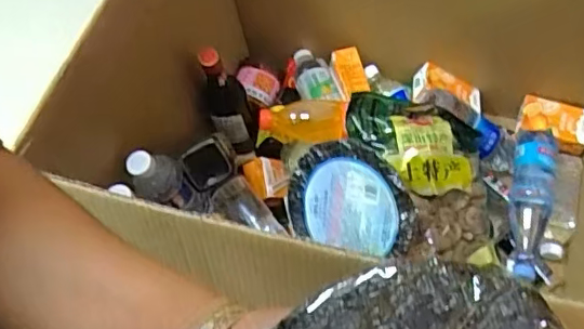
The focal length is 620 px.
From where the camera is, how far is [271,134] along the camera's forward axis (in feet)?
3.076

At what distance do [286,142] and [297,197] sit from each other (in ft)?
0.414

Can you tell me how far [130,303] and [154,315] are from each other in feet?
0.041

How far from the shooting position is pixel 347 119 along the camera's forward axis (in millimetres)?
874

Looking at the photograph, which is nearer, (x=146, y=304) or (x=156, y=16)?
(x=146, y=304)

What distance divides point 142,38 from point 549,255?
649 mm

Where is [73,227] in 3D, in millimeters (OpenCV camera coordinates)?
(-103, 30, 305)

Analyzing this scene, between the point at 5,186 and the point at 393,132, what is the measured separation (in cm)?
61.7

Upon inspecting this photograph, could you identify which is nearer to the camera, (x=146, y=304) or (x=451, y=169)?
(x=146, y=304)

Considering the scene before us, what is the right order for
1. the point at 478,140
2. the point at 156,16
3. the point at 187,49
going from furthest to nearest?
the point at 478,140
the point at 187,49
the point at 156,16

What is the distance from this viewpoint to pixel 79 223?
0.307 meters

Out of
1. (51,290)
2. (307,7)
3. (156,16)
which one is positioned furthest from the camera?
(307,7)

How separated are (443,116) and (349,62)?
0.199 meters

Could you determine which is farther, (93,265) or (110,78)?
(110,78)

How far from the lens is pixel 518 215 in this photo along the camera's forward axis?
926 millimetres

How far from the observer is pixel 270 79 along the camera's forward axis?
3.381ft

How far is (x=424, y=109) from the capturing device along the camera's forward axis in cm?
86.7

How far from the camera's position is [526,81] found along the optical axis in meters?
0.969

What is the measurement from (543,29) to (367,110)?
0.288 m

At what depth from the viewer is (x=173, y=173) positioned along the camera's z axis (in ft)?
2.730

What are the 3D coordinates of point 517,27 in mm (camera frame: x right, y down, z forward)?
(337, -205, 890)

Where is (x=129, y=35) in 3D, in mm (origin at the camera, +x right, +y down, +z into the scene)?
(-190, -152, 733)

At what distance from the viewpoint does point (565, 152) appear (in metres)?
0.935
